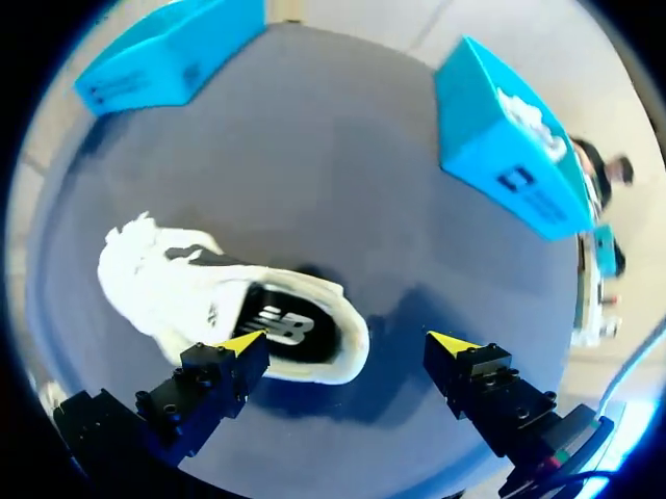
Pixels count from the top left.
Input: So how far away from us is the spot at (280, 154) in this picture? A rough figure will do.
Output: 0.23 m
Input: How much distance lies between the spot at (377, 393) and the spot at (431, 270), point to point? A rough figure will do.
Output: 0.17 m
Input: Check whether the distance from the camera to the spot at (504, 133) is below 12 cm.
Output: No
